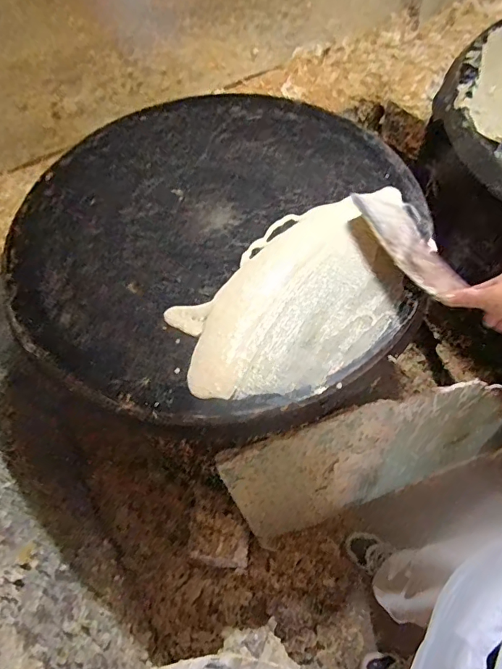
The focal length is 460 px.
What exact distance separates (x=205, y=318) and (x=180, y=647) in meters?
0.798

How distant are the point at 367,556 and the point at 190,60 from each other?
1134 mm

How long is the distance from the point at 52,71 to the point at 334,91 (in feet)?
1.736

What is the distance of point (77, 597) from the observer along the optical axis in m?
0.768

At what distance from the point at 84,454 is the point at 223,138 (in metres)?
0.770

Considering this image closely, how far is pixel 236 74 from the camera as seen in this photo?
1.062 metres

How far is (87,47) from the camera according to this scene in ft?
3.021

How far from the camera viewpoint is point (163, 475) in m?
1.160

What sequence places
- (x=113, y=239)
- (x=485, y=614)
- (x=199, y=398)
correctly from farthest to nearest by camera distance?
(x=113, y=239) → (x=199, y=398) → (x=485, y=614)

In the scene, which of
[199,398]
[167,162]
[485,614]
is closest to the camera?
[485,614]

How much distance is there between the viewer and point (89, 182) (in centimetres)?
79.6

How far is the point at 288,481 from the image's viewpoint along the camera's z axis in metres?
0.837

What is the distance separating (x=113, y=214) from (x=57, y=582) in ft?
1.973

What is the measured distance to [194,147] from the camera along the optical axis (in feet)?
2.655

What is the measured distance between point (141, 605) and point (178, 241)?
33.30 inches

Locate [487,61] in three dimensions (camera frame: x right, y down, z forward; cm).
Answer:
(41.0, -45.1, 83.1)

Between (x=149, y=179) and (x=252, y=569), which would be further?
(x=252, y=569)

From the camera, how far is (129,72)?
3.214 ft

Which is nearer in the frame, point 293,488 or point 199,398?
point 199,398

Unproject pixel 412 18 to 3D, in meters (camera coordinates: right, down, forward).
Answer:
(0.365, -0.670, 1.105)

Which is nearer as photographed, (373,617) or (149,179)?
(149,179)

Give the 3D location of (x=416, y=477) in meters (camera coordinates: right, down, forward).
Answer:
(0.438, 0.382, 1.111)

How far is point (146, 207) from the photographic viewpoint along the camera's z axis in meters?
0.753
